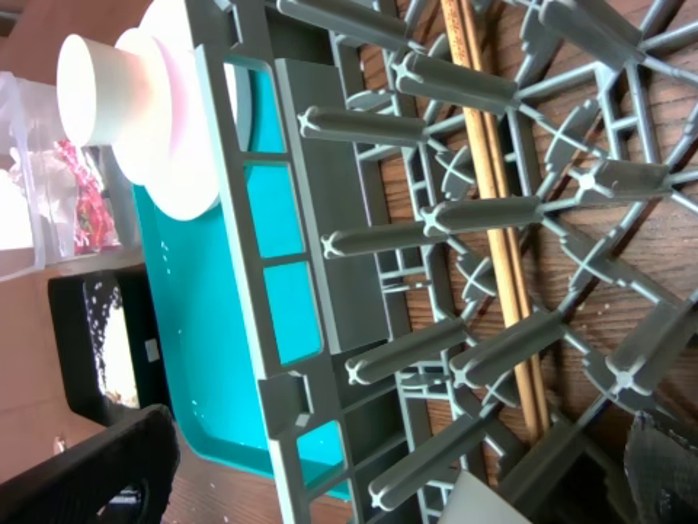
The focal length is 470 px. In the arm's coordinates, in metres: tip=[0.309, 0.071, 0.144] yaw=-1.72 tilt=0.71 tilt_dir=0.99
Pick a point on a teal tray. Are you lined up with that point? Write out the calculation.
Teal tray: pixel (186, 248)
Where the gripper would land if it went straight down: (604, 300)
Error right in the picture ≈ -0.389 m
Error up in the picture ≈ -0.011 m (measured in the arm's xy plane; from this camera angle, the point appears above the landing spot)
Picture right, in the arm's axes = (cos(yaw), sin(yaw)) = (cos(-1.72), sin(-1.72)) = (-0.149, -0.989)
Picture up, in the arm's axes = (-sin(yaw), cos(yaw)) = (0.989, -0.149)
Move = error right × picture right + error up × picture up = -0.389 × (-0.149, -0.989) + (-0.011) × (0.989, -0.149) = (0.047, 0.386) m
Target = tip + move = (0.309, 0.071) + (0.047, 0.386) = (0.356, 0.457) m
Length of the move = √(0.047² + 0.386²) = 0.389 m
Lined up (within 0.02 m)? 0.389 ≥ 0.02, so no
